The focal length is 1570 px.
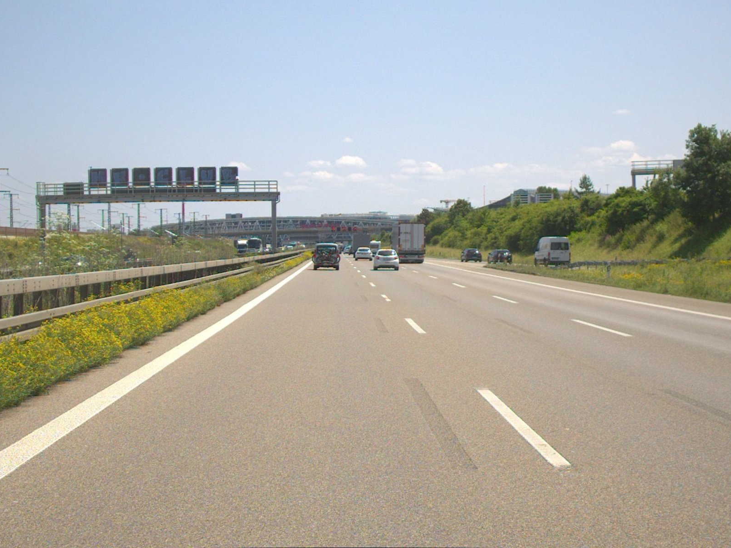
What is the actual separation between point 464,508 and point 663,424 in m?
4.96

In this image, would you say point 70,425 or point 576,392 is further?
point 576,392

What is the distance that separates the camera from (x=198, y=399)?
15574mm

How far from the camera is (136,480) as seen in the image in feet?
33.7

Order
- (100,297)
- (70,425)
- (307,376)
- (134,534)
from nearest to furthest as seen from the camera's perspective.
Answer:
(134,534) < (70,425) < (307,376) < (100,297)

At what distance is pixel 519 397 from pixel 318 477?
5.89 meters

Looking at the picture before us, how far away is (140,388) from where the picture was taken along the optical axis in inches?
657

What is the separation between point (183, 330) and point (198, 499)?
61.7ft

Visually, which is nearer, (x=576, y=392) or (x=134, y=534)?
(x=134, y=534)

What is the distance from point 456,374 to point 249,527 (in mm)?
10702

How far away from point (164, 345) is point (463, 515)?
1533 centimetres

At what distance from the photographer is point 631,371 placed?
19635 millimetres

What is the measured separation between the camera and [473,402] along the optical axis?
1558cm

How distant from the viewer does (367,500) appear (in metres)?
9.42

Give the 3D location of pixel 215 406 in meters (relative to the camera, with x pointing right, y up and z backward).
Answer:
(-1.43, -1.26, -14.99)

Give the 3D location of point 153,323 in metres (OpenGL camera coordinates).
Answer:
(-3.23, -0.75, -23.80)

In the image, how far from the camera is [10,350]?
14.9 m

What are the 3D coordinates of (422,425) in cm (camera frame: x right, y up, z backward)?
(49, -130, -1352)

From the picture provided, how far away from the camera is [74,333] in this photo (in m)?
18.5

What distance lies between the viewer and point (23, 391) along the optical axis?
14424 mm

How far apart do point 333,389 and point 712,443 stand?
5385mm

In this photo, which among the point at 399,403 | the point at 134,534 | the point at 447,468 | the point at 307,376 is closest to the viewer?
the point at 134,534

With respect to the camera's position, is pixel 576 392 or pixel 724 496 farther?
pixel 576 392
